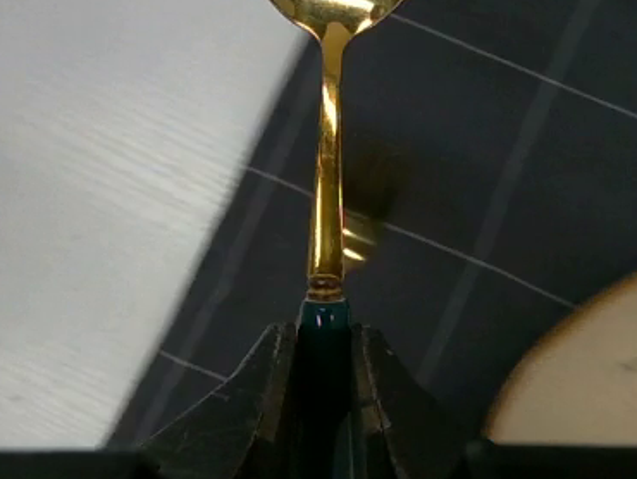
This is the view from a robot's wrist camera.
Prompt: What's the distance between the spot at (14, 64) and the spot at (606, 12)? (in centimeters) Tell me briefly.
Response: They're about 26.6 centimeters apart.

Prompt: Work out which of the spot at (205, 466) and the spot at (38, 68) is closer to the camera. Tell me briefly.
Response: The spot at (205, 466), it seems.

Prompt: Tell me which of the spot at (315, 21) and the spot at (606, 12) sits nearer to the lens. Tell me briefly.
Response: Should be the spot at (315, 21).

Prompt: Tell me how far into the scene the spot at (14, 64) sits, measured from the camera. (in centimeters) Tell me briefly.
Response: 30.4 centimeters or so.

